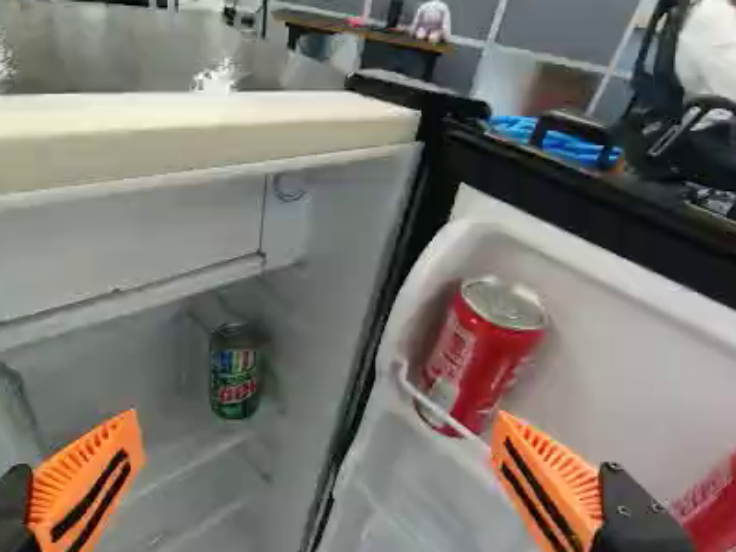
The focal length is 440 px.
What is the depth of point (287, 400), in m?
0.549
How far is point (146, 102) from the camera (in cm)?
20.8
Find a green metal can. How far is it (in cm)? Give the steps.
Location: (236, 372)
Endpoints: (210, 371), (265, 371)
Apparent size = 265 - 210 = 55 px
Physical size ≈ 6.4 cm
Distance from the camera = focal length × physical size / apparent size = 440 × 6.4 / 55 = 51.2 cm
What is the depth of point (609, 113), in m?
3.148
